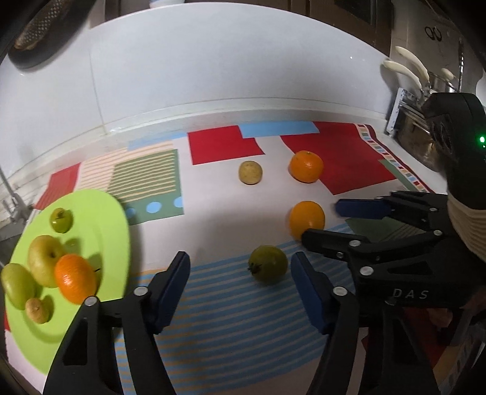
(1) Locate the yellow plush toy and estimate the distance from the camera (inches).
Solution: I can't spot any yellow plush toy.
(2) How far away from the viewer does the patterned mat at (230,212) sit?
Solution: 7.3 inches or so.
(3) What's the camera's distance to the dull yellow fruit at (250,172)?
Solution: Maybe 8.0 inches.
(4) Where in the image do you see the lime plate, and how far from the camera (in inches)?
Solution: (103,219), 6.0 inches
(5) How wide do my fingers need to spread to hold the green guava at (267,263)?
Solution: Approximately 1.1 inches.
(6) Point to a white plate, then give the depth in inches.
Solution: I can't find the white plate in this picture.
